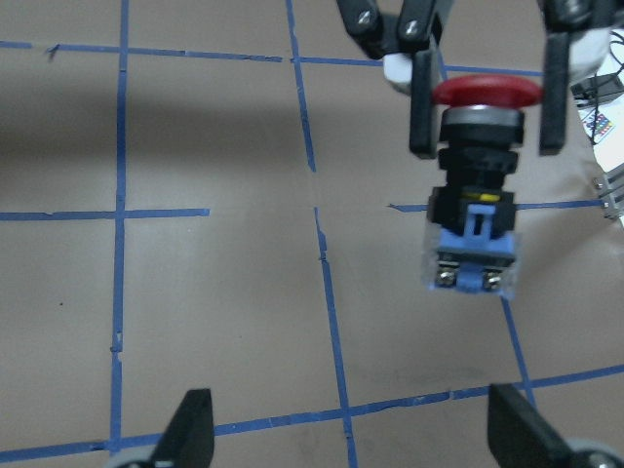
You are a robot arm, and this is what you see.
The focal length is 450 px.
I'm wondering how far point [154, 82] is from point [158, 21]. (in cm)

10.5 cm.

What's the z-distance of point [154, 82] from the camera, in cm?

60.2 cm.

What is the distance between the camera and point [563, 280], in cm?

63.0 cm.

ok so point [538, 346] and point [130, 295], which one is further away from the camera in this shot

Point [538, 346].

